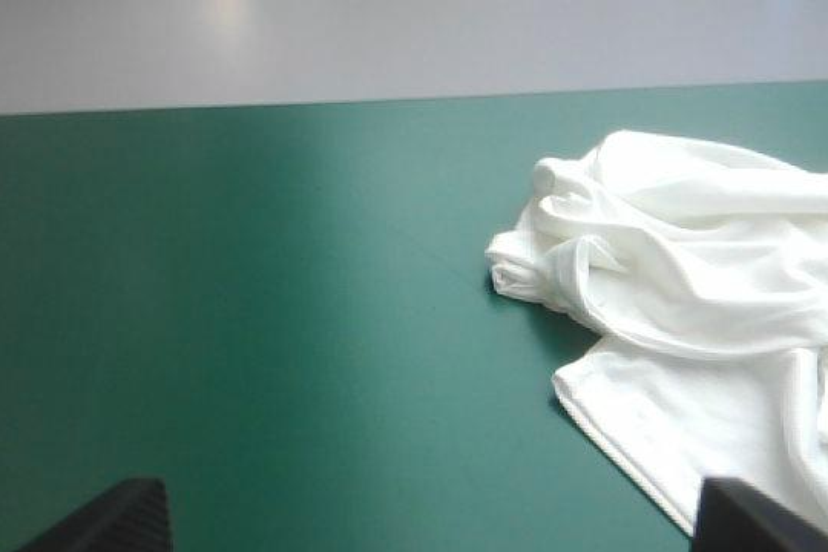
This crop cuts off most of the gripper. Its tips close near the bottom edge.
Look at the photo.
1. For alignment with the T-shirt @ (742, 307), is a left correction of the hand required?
nope
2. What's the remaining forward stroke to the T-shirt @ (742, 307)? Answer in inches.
11.3 in
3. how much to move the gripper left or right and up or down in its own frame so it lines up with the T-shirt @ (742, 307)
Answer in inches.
6.7 in to the right, then 2.4 in down
